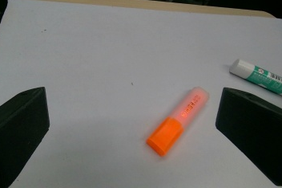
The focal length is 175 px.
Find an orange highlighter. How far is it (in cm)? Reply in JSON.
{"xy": [178, 120], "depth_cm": 20.3}
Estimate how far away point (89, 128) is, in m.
0.19
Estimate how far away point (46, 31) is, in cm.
27.9
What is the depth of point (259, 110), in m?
0.07
